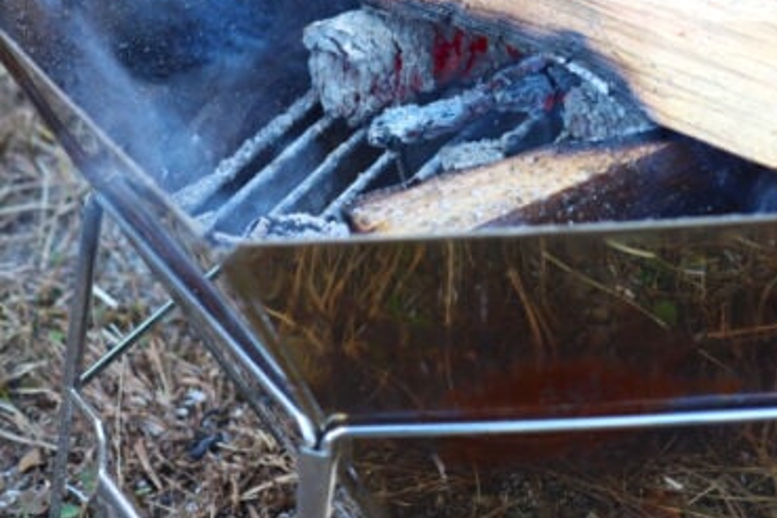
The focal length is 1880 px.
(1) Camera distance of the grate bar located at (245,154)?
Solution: 975 mm
